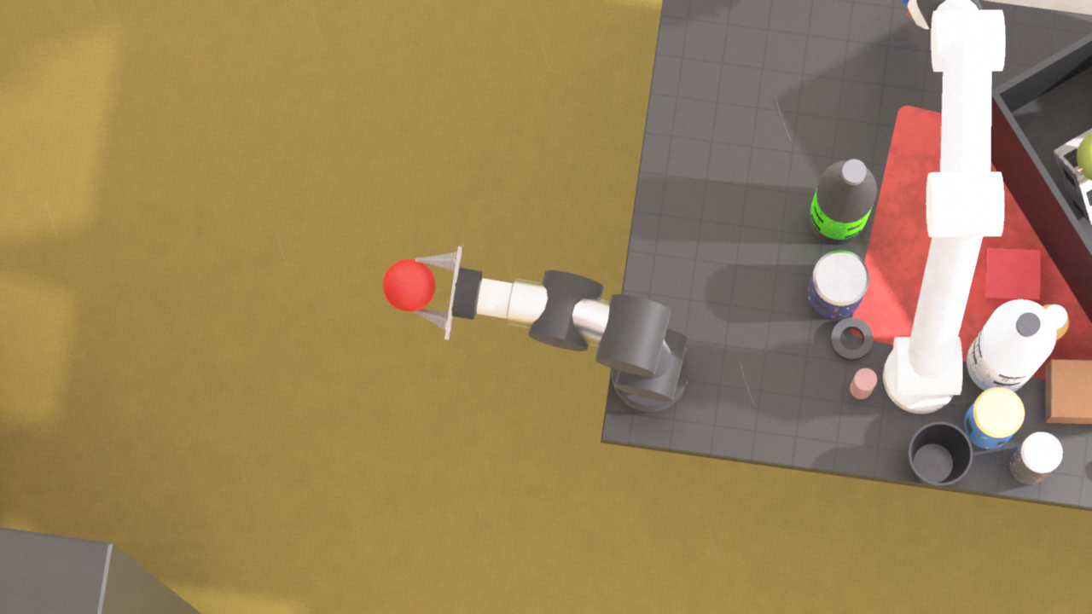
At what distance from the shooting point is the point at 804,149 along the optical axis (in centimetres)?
475.3

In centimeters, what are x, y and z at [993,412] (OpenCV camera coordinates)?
(58.0, 13.7, 456.7)

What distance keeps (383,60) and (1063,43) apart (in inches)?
44.96

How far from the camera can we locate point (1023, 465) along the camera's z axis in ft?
14.972

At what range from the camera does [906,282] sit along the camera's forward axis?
15.488 feet

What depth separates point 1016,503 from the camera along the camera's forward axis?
5282 millimetres

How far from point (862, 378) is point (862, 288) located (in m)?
0.118

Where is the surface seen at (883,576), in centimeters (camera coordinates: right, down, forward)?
(50.5, 40.2, 526.5)

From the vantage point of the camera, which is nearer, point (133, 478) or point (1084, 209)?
point (1084, 209)

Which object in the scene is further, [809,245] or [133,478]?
[133,478]

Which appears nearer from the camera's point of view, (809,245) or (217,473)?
(809,245)

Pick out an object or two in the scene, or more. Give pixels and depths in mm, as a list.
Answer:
- can (838, 284): 4609 mm

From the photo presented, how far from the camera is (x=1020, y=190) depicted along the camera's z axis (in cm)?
467.6

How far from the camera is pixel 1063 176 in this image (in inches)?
184.62

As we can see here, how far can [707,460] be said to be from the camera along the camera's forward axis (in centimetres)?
529.7

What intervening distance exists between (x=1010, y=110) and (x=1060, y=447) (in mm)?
482

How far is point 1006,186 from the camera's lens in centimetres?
474.2

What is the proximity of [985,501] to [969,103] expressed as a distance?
1183 millimetres
